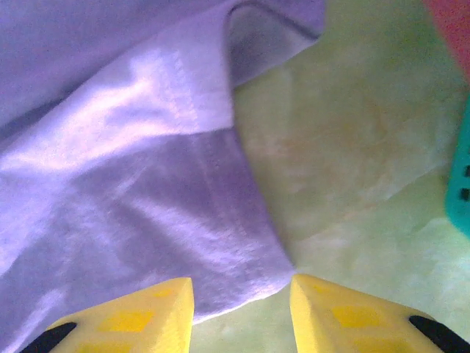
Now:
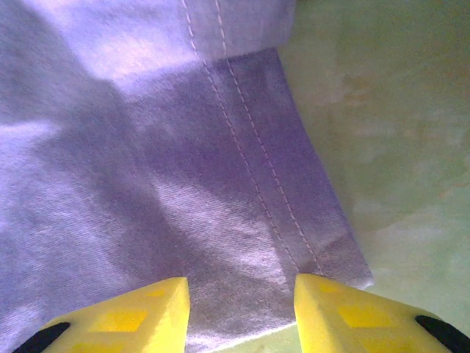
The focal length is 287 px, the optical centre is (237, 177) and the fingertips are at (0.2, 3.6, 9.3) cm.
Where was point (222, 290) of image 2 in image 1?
[195, 279]
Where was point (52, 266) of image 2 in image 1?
[77, 261]
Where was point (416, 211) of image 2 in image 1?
[328, 227]
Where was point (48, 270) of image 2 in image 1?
[74, 264]
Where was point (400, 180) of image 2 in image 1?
[316, 205]
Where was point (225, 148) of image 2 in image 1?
[198, 182]
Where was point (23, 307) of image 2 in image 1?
[54, 290]
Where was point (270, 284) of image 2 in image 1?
[228, 276]
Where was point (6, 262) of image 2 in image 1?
[43, 258]
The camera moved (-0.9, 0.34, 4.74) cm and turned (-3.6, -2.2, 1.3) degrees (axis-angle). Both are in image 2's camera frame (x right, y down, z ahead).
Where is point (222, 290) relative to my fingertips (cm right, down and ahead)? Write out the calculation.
In image 1: (195, 279)
Lens distortion: small
Without the rotation = (195, 279) rotated by (3.6, 2.2, -1.3) degrees = (209, 259)
Disparity in y = 259 − 290 = -31 px
Pixels from centre = 259 − 177 = 82 px
Depth = (focal length × move down − pixels from centre × move ahead) / disparity = (287 × 0.34 − 82 × 4.74) / (-31) = (97.58 − 388.68) / (-31) = -291.1 / (-31) = 9.4 cm
Right of the camera = (x − centre x) × depth / focal length = (222 − 237) × 9.4 / 287 = -0.5 cm
Down from the camera = (y − centre y) × depth / focal length = (290 − 177) × 9.4 / 287 = 3.7 cm
From the fingertips = (right, down, depth) − fingertips = (-0.5, 3.7, 9.4) − (0.2, 3.6, 9.3) = (-0.7, 0.1, 0.1) cm
Between the fingers? yes
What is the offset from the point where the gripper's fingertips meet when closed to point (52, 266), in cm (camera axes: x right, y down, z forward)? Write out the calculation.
In image 1: (77, 261)
Lens distortion: small
Without the rotation = (77, 261) rotated by (3.6, 2.2, -1.3) degrees = (95, 244)
Disparity in x = 95 − 52 = 43 px
Pixels from centre = 95 − 237 = -142 px
Depth = (focal length × move right − pixels from centre × move ahead) / disparity = (287 × (-0.9) − (-142) × 4.74) / 43 = (-258.3 − (-673.08)) / 43 = 414.78 / 43 = 9.6 cm
Right of the camera = (x − centre x) × depth / focal length = (52 − 237) × 9.6 / 287 = -6.2 cm
Down from the camera = (y − centre y) × depth / focal length = (266 − 177) × 9.6 / 287 = 3.0 cm
From the fingertips = (right, down, depth) − fingertips = (-6.2, 3.0, 9.6) − (0.2, 3.6, 9.3) = (-6.4, -0.6, 0.3) cm
Between the fingers? no
